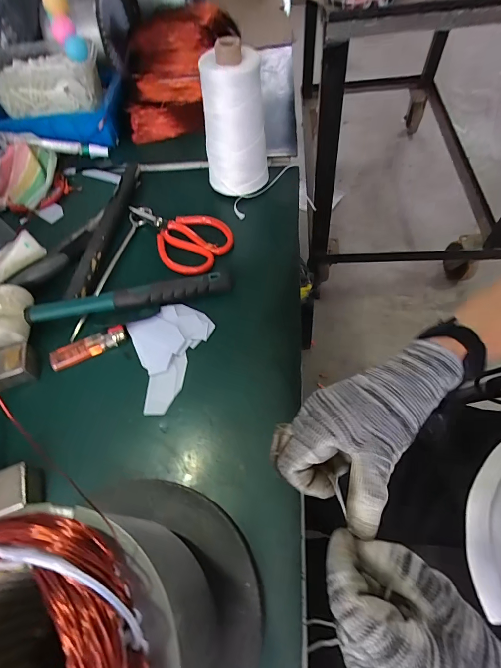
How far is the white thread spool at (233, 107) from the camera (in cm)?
45.6
